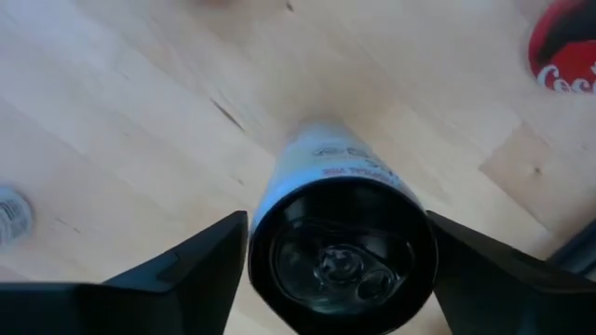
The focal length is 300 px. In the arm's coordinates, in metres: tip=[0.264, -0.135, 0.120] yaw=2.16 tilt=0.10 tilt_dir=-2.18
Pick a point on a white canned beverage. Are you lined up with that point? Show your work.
White canned beverage: pixel (325, 164)
Where the gripper would land: (328, 223)
Offset right in the picture ≈ -0.001 m
Offset up in the picture ≈ 0.025 m
Picture right, in the arm's axes = (cos(yaw), sin(yaw)) = (cos(2.16), sin(2.16)) = (-0.556, 0.831)
Picture up, in the arm's axes = (-sin(yaw), cos(yaw)) = (-0.831, -0.556)
Move = offset right * picture right + offset up * picture up = -0.001 * (-0.556, 0.831) + 0.025 * (-0.831, -0.556) = (-0.020, -0.015) m
New position = tip + move = (0.264, -0.135) + (-0.020, -0.015) = (0.244, -0.150) m
Distance to move = sqrt((-0.020)^2 + (-0.015)^2) = 0.025 m
Lined up (within 0.02 m)? 0.025 >= 0.02, so no
